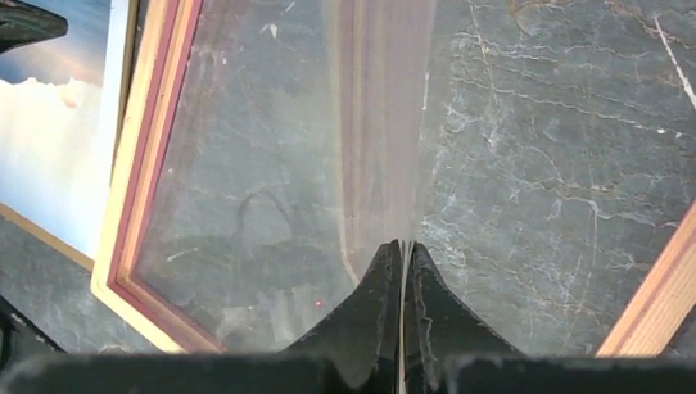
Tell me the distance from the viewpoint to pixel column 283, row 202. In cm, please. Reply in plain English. 34.6 cm or so.
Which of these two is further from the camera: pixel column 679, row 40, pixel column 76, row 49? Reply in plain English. Pixel column 76, row 49.
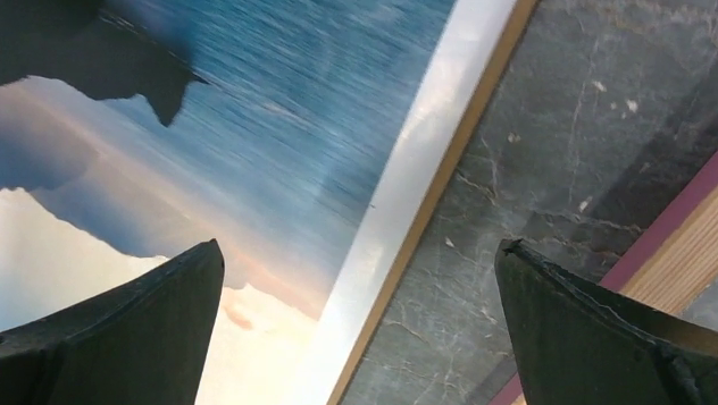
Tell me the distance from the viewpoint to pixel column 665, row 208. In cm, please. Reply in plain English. 14.4 cm or so.
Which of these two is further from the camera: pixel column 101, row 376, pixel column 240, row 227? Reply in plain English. Pixel column 240, row 227.
